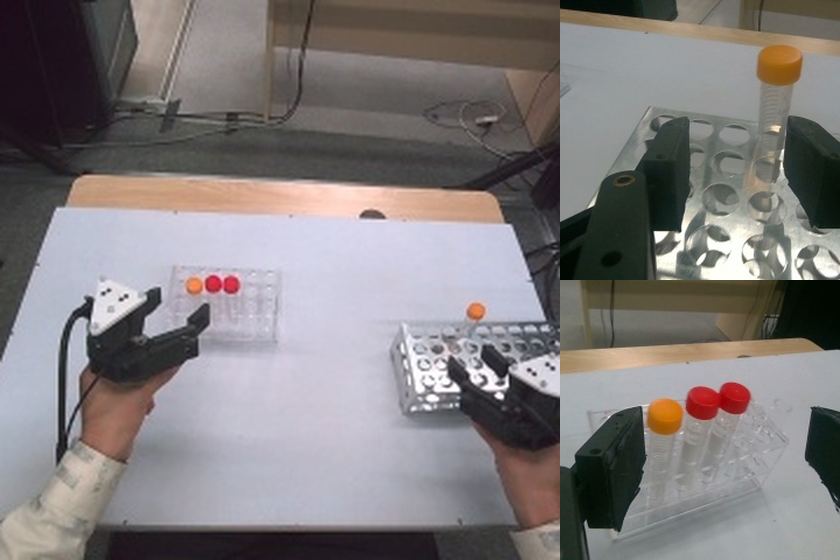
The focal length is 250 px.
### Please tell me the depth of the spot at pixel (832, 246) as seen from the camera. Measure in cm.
Maybe 10.5 centimetres.

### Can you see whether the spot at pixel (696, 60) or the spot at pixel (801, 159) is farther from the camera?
The spot at pixel (696, 60) is further away.

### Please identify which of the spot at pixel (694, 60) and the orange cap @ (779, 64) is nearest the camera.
The closer one is the orange cap @ (779, 64).

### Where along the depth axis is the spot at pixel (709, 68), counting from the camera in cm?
Around 34.9 centimetres.

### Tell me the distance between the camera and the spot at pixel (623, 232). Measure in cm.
It's roughly 5.4 centimetres from the lens.

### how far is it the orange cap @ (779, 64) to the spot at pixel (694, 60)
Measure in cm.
I'd say 27.0 centimetres.

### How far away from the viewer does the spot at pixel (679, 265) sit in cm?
It's about 10.7 centimetres away.

